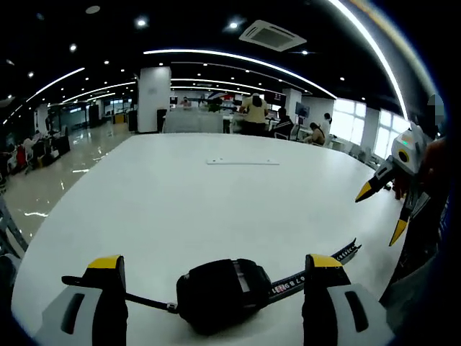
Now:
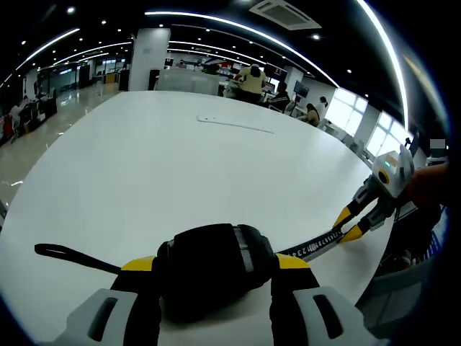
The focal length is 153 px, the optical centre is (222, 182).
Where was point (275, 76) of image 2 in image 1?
[276, 102]
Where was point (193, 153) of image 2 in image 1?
[205, 199]
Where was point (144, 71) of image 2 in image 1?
[151, 111]
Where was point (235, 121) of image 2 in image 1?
[242, 159]
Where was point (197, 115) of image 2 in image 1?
[206, 158]
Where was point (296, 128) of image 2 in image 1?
[303, 154]
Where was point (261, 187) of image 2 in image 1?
[270, 224]
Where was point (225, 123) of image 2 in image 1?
[233, 163]
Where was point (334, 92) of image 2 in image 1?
[333, 104]
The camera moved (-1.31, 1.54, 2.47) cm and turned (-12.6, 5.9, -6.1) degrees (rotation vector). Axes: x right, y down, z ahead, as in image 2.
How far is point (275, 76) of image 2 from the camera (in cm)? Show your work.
In image 1: (276, 102)
Lens distortion: too large to triangulate
Estimated depth ≈ 327.4 cm
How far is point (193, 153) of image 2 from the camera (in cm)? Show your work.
In image 1: (205, 199)
Lens distortion: small
With the camera's turn undone = (205, 199) rotated by (12.6, -5.9, 6.1) degrees = (189, 162)
Disparity in y = 162 - 153 = 9 px, too small to triangulate
Estimated depth ≈ 29.8 cm
